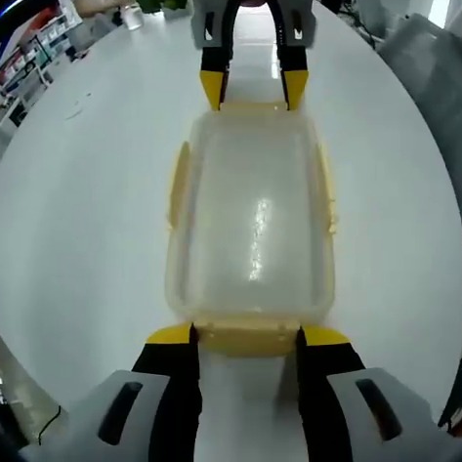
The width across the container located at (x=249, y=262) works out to 119 mm.
